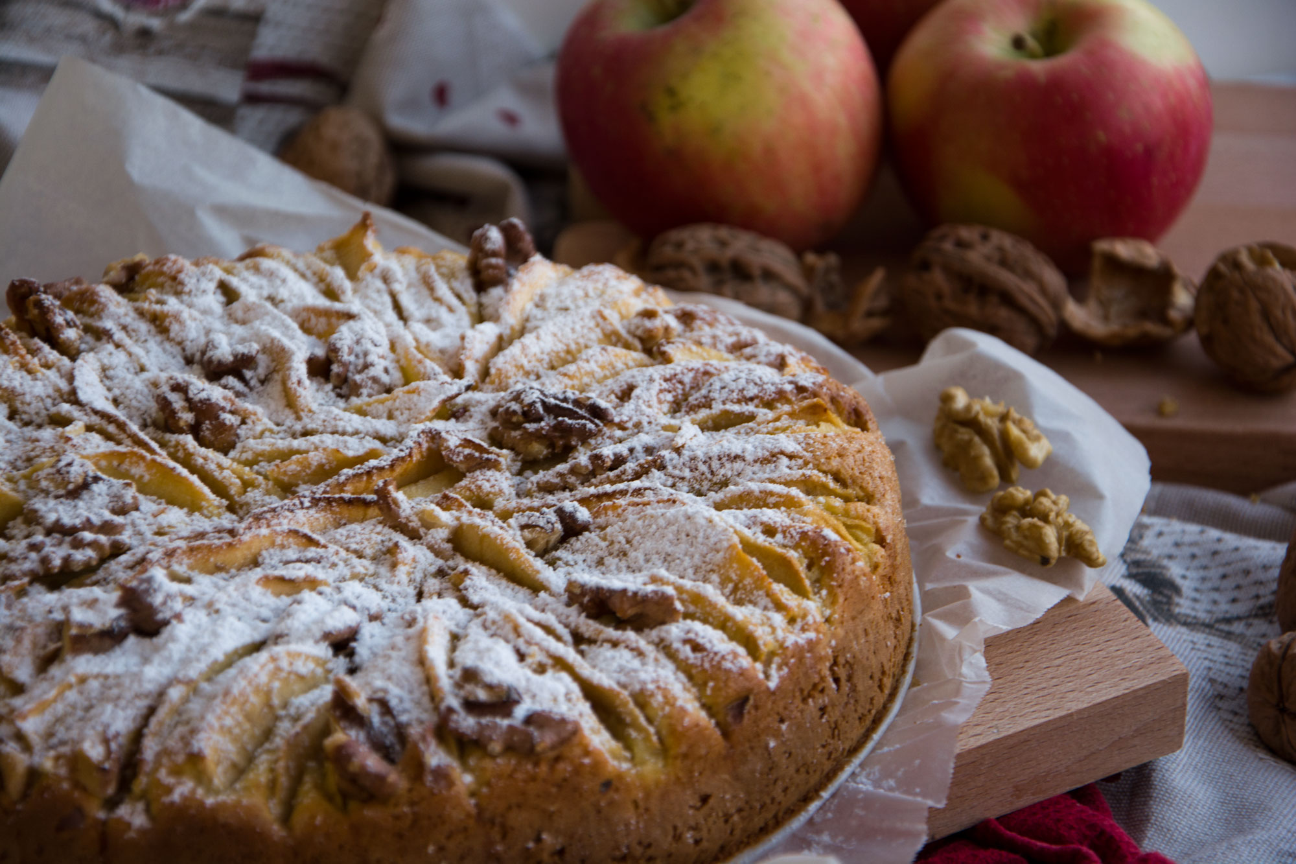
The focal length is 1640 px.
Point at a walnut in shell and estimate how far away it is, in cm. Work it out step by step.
Pixel: (985, 286)
Endpoints: (912, 268), (1061, 306)
Span in the image = √((1061 − 912)² + (306 − 268)²) = 154 px
Real span ≈ 4.0 cm
Distance from the camera = focal length × real span ÷ span in the image = 1640 × 4.0 ÷ 154 = 42.6 cm
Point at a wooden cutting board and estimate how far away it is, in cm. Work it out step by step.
Pixel: (1035, 678)
Endpoints: (564, 233), (1129, 767)
Span in the image = √((1129 − 564)² + (767 − 233)²) = 777 px
Real span ≈ 15.8 cm
Distance from the camera = focal length × real span ÷ span in the image = 1640 × 15.8 ÷ 777 = 33.3 cm
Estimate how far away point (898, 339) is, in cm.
45.6
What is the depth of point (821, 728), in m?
0.304
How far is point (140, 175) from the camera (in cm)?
42.2
